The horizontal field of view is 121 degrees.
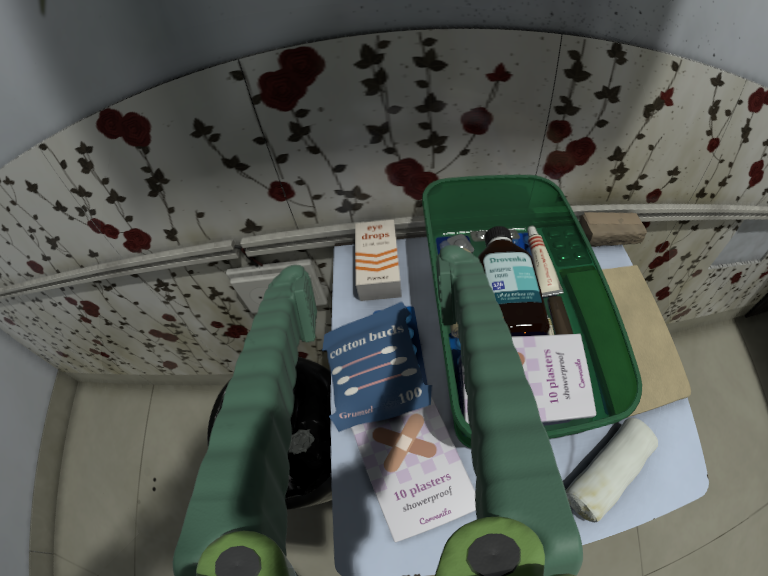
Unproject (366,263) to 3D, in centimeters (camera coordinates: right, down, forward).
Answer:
(-1.8, -2.5, 37.5)

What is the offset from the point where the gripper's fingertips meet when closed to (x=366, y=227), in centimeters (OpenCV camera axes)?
(-1.4, -6.8, 17.1)

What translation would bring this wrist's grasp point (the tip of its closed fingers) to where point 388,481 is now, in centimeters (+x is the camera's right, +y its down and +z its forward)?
(0.9, 16.1, 3.8)

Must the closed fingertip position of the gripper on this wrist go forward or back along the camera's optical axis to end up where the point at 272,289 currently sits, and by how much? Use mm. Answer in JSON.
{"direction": "back", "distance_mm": 25}

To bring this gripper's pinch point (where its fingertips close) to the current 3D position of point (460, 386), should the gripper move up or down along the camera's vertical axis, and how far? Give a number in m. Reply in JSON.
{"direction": "down", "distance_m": 0.086}

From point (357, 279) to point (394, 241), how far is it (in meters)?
0.061

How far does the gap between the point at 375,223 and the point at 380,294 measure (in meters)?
0.086

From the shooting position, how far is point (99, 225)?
0.382 m

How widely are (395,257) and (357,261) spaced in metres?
0.040

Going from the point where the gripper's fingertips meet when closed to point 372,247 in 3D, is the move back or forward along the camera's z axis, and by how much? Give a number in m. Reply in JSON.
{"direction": "forward", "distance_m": 0.153}

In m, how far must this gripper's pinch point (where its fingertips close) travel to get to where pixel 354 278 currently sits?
0.172

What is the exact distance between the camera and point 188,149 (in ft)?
1.043

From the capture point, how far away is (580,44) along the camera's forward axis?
0.800 feet

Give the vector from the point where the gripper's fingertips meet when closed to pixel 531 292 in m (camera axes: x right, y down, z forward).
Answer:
(0.144, 0.005, 0.087)

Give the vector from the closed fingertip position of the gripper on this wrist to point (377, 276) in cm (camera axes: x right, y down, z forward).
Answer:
(-0.1, -1.1, 13.0)

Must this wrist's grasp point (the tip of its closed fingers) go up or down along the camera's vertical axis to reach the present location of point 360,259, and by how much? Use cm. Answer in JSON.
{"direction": "up", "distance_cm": 2.9}

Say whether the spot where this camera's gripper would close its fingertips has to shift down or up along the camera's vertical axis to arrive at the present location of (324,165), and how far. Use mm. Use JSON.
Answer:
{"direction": "up", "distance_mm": 125}

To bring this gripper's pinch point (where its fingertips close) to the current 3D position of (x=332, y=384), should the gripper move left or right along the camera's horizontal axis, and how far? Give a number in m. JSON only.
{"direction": "left", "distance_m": 0.043}

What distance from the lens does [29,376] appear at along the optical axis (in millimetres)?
679

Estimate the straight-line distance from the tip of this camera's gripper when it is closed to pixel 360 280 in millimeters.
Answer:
131
